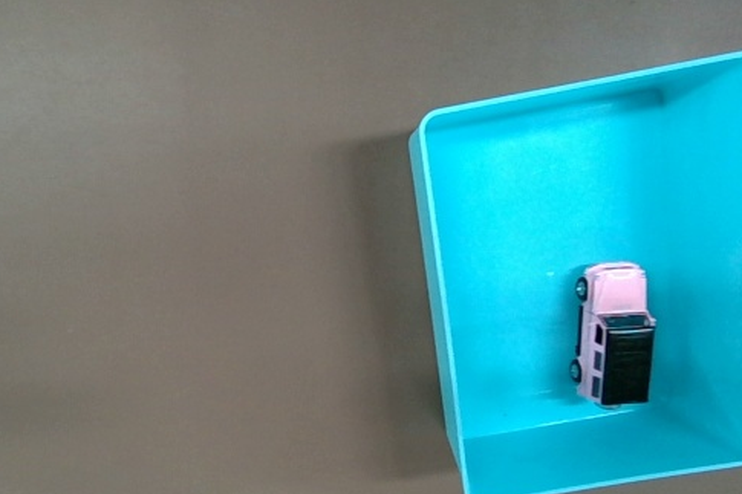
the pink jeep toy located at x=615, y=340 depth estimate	0.466 meters
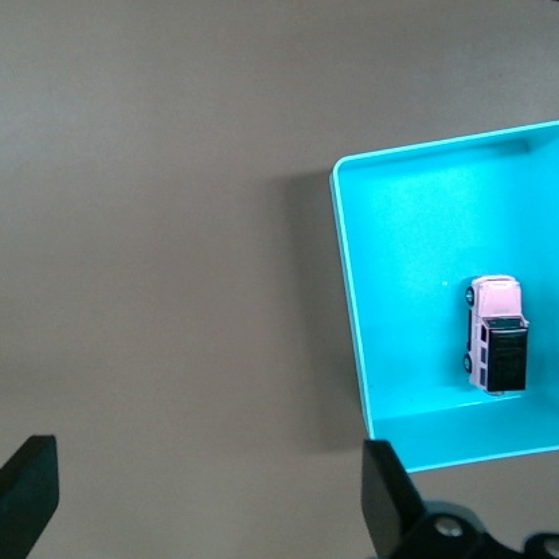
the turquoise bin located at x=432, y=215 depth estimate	0.563 meters
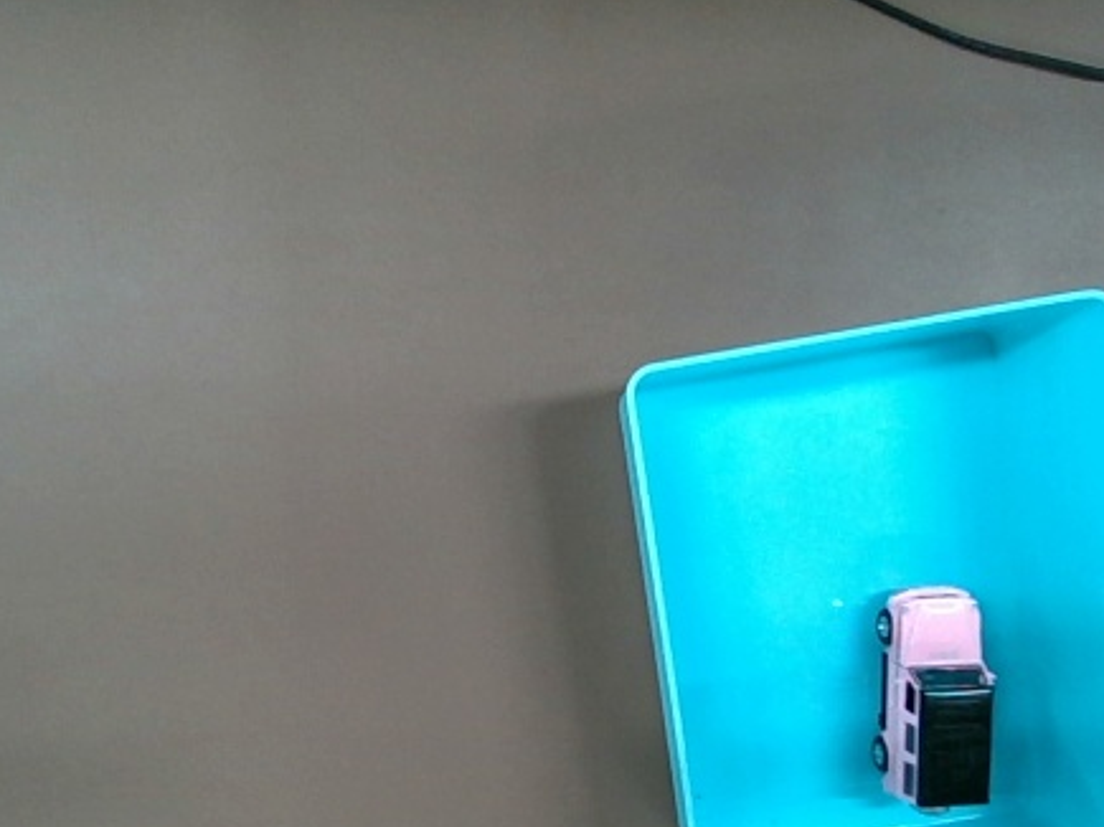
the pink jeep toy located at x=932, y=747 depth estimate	0.524 meters
